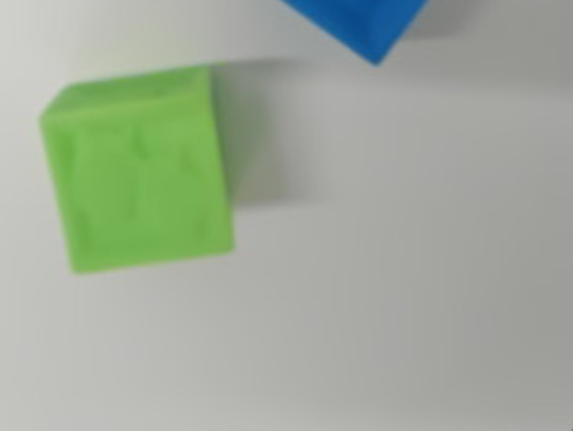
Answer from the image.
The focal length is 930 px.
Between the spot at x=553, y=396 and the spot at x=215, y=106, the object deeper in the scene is the spot at x=553, y=396.
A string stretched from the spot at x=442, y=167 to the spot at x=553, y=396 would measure 0.106 m.
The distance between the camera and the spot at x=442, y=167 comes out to 0.353 m.
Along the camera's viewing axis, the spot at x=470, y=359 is 0.377 m out.
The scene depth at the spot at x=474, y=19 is 0.337 m.
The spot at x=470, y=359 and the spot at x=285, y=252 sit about 0.086 m from each other.
